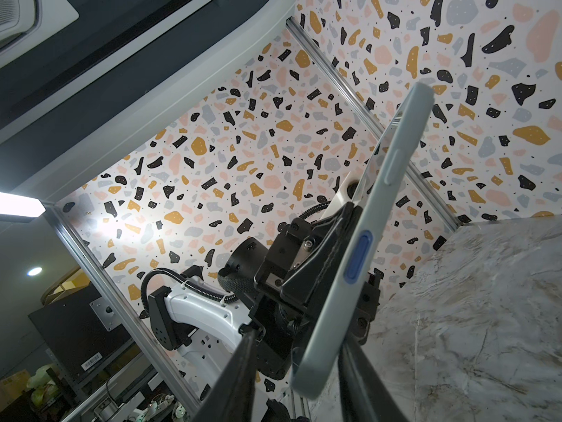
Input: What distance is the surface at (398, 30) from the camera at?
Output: About 58.2 cm.
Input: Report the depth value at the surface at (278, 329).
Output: About 27.4 cm.
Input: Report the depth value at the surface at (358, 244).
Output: About 8.8 cm.
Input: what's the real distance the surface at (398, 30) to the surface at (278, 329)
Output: About 70.7 cm.
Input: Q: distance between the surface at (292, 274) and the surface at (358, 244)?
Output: About 9.1 cm.
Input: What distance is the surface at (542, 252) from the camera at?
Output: About 45.0 cm.
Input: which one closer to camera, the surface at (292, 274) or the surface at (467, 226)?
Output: The surface at (292, 274).
